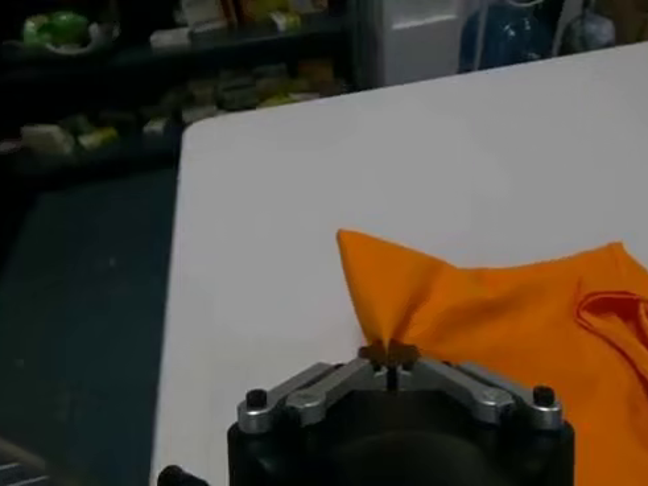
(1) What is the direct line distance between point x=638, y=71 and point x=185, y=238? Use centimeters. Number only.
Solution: 59.6
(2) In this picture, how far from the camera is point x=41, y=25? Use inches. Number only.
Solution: 56.9
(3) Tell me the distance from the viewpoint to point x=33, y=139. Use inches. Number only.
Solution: 68.2
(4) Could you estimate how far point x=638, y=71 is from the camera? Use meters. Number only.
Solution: 0.530
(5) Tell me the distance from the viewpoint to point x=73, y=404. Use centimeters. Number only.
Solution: 123.9
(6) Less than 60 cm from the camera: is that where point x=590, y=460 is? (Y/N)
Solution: Y
